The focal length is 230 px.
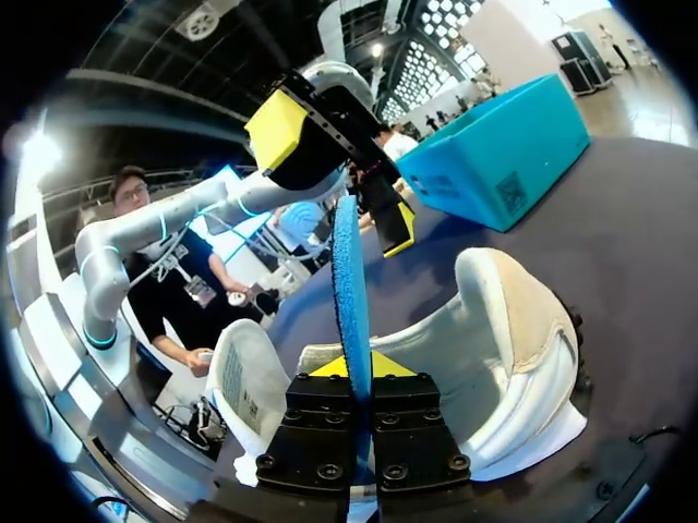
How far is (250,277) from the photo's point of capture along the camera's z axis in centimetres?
409.5

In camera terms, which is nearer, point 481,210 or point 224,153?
point 481,210

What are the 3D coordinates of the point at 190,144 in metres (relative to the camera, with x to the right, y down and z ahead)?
(-4.417, -3.137, 3.922)

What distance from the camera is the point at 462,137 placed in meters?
0.215

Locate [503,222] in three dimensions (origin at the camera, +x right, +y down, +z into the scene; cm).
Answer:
(18.0, -5.9, 25.6)

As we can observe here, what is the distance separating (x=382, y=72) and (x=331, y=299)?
845.6 cm

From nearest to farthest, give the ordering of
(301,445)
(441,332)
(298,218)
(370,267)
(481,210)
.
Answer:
(301,445)
(441,332)
(481,210)
(370,267)
(298,218)

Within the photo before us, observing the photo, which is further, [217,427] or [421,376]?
[217,427]

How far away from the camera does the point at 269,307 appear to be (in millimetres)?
3440

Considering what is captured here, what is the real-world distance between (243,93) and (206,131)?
138.3cm

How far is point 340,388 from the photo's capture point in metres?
0.079

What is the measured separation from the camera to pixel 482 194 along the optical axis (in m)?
0.251

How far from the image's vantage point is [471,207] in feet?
1.014

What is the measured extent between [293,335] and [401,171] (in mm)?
481

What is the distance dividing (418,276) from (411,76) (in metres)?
8.183

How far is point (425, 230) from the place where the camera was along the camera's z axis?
457 mm

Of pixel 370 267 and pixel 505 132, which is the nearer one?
pixel 505 132

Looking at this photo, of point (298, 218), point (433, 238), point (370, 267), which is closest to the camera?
point (433, 238)

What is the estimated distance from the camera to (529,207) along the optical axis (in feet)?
0.810

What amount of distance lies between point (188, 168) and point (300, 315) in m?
6.720

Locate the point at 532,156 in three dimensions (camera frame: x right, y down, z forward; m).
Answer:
(0.228, -0.151, 0.222)

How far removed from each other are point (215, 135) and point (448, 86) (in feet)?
22.885

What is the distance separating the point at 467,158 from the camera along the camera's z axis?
22.6 cm
